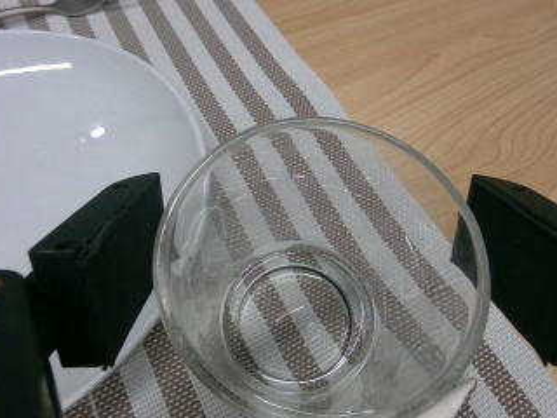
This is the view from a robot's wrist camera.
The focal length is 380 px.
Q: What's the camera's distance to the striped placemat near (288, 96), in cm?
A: 21.9 centimeters.
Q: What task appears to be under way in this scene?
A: Setting or clearing a table
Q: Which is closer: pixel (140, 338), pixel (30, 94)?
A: Pixel (140, 338).
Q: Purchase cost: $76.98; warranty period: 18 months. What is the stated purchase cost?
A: The stated purchase cost is $76.98.
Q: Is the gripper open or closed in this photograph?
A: The gripper is open, with its jaws wide apart.
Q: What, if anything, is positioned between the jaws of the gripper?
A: A clear glass
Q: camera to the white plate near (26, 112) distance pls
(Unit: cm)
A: 20.0 centimeters.
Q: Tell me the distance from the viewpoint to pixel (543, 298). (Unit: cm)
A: 7.4 centimeters.
